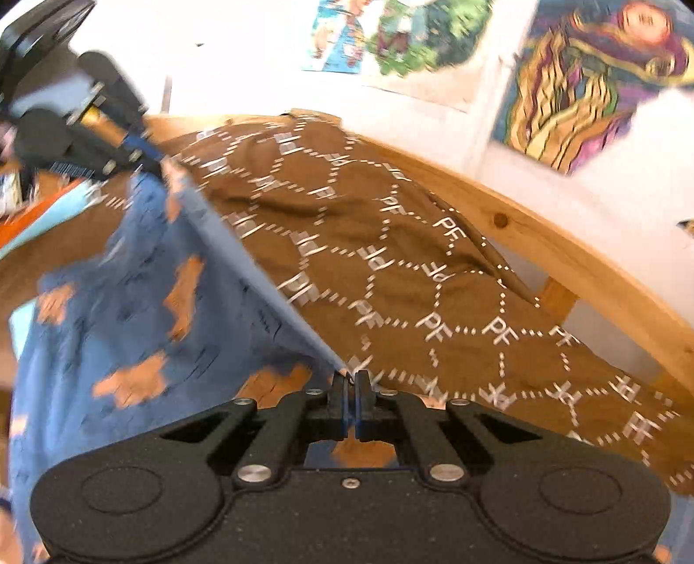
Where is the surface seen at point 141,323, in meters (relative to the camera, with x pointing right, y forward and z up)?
(-0.206, 0.280, -0.038)

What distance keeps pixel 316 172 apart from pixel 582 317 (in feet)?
1.200

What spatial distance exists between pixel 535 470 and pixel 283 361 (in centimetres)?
24.0

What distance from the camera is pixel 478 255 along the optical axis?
360mm

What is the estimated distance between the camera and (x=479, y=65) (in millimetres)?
392

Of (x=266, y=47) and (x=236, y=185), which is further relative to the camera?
(x=266, y=47)

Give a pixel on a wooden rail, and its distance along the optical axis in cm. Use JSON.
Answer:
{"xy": [567, 252], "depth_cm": 31.3}

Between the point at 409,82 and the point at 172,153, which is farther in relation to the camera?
the point at 409,82

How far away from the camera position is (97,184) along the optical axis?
298 mm

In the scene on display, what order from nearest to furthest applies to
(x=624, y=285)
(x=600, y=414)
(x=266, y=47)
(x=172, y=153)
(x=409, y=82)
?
(x=600, y=414), (x=624, y=285), (x=172, y=153), (x=409, y=82), (x=266, y=47)

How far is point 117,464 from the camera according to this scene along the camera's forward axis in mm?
47

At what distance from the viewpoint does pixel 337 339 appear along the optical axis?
289 millimetres

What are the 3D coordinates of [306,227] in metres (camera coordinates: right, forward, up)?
(-0.045, 0.362, 0.061)

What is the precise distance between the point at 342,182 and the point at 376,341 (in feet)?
0.649

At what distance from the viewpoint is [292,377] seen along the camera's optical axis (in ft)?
0.873

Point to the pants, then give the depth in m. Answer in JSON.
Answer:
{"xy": [129, 327], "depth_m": 0.272}

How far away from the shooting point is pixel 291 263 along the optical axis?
32.4cm

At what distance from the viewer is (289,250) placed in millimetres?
334

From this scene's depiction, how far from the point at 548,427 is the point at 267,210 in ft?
1.202
